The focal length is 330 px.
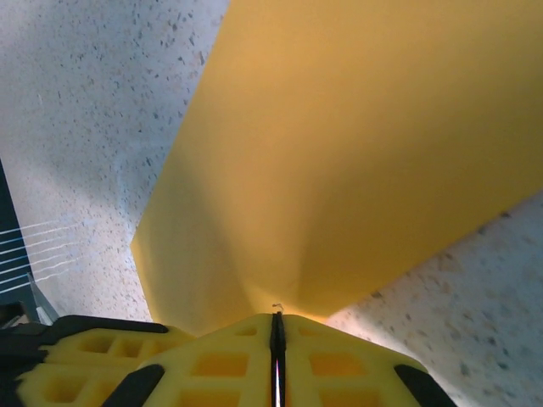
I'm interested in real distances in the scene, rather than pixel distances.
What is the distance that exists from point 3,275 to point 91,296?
390 millimetres

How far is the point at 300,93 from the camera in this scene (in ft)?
0.31

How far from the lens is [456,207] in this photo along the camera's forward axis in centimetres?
7.2

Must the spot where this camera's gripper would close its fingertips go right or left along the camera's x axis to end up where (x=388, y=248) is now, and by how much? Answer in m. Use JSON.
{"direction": "right", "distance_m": 0.029}

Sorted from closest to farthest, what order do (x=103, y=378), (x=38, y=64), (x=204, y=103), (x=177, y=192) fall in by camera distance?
(x=103, y=378), (x=204, y=103), (x=177, y=192), (x=38, y=64)

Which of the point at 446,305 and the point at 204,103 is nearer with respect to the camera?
the point at 446,305

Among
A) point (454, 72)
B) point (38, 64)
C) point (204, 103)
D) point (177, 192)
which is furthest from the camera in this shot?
point (38, 64)

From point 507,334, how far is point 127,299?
240 mm

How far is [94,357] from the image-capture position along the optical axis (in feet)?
0.34

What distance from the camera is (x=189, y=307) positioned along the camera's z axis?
17.3cm

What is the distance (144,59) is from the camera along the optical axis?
0.488ft

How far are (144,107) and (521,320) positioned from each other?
0.529 ft

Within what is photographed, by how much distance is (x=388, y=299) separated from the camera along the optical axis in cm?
9.0

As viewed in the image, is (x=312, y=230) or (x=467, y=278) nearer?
(x=467, y=278)

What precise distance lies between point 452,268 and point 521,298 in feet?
0.04

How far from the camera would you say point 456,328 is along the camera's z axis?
7.9cm

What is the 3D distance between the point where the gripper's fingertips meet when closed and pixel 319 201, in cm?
3.9

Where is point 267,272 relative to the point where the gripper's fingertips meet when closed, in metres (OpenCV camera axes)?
(-0.003, -0.010, 0.029)

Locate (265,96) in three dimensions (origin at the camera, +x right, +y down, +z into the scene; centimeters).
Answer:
(-0.2, -3.4, 10.3)

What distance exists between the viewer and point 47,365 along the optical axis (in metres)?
0.10

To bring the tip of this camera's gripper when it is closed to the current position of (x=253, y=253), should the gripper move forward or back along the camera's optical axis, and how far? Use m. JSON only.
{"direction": "forward", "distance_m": 0.032}

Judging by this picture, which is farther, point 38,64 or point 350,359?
point 38,64

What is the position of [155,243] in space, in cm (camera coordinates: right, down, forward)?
(-6.5, 2.1, 18.5)

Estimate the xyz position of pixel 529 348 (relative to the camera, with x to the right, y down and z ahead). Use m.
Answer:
(0.054, 0.030, 0.069)

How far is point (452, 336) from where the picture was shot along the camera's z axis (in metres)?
0.08

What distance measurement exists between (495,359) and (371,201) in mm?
45
